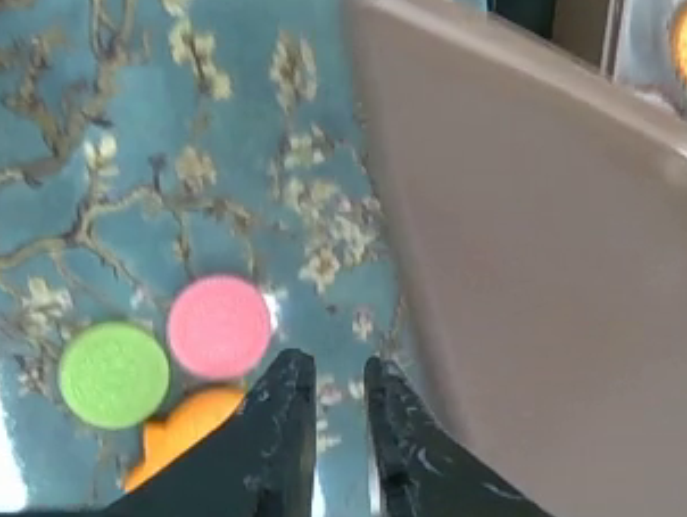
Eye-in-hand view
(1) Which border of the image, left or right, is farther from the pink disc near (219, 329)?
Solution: Right.
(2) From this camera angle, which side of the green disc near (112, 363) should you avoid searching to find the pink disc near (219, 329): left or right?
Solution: Left.
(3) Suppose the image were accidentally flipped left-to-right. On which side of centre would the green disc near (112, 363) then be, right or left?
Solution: Right.
